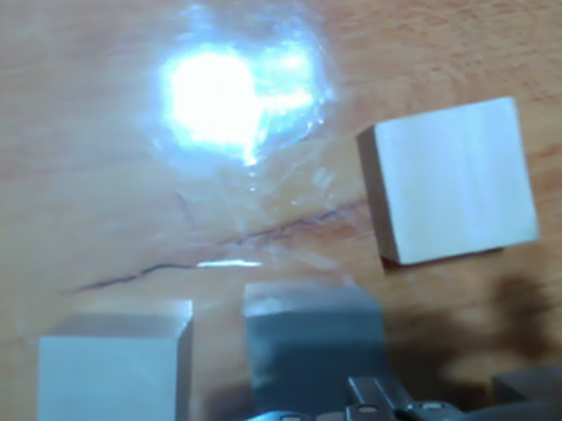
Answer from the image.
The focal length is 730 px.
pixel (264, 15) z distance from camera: 0.36 m
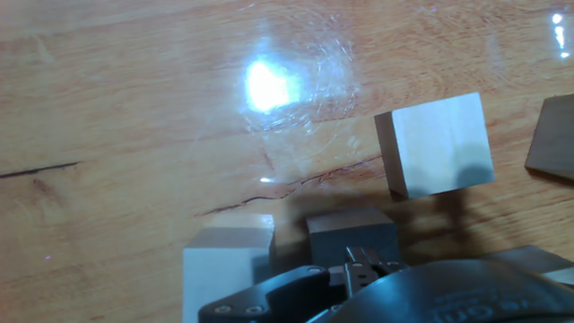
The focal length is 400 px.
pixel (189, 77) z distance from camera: 0.32 m
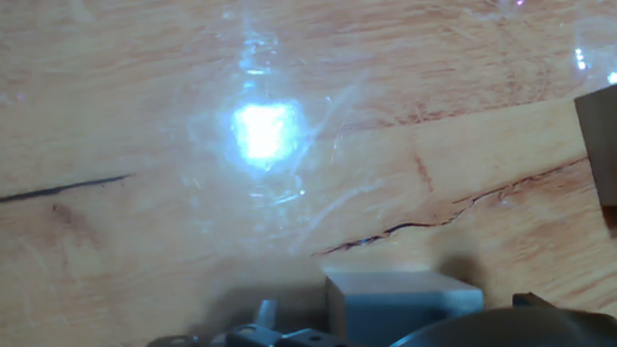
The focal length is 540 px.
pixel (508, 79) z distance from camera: 0.29 m
